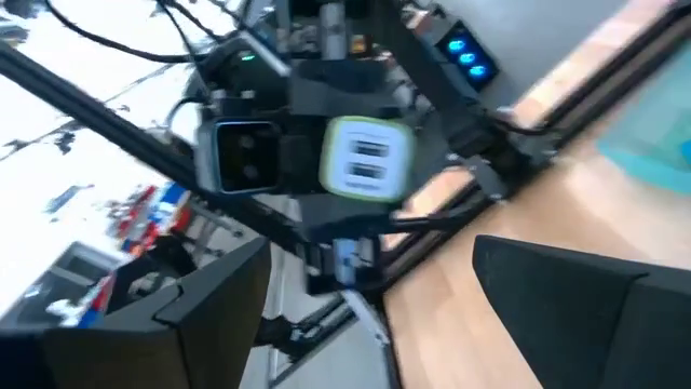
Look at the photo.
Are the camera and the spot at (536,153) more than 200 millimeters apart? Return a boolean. True
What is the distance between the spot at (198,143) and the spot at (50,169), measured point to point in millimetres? Around 4510 millimeters.
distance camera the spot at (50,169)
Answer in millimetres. Around 3614 millimeters.
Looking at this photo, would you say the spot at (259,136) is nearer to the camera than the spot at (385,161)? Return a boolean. False
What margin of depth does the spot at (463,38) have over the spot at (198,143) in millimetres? Around 2081 millimeters.
